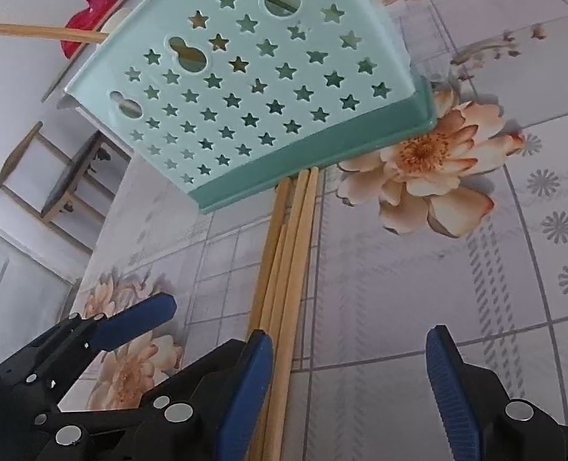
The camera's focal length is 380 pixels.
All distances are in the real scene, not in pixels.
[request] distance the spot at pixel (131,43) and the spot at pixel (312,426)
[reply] ~20.3 centimetres
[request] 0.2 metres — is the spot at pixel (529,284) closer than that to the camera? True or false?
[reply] True
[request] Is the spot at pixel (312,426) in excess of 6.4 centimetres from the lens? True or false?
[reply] True
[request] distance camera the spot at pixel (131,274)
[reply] Roughly 32.0 centimetres.
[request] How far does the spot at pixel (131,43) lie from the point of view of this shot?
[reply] Estimated at 17.6 centimetres.
